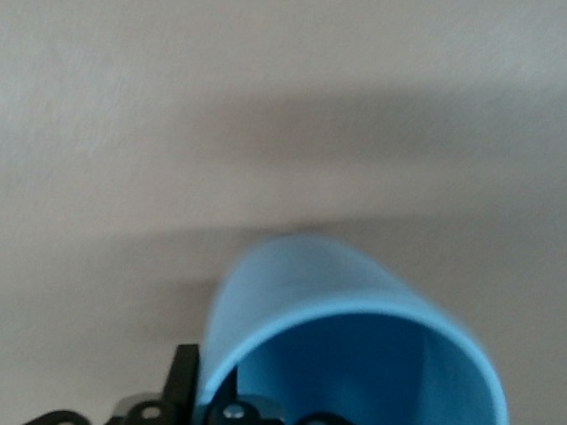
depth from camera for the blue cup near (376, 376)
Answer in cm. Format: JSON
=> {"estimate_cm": 20.1}
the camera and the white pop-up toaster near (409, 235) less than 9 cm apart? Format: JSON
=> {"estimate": null}
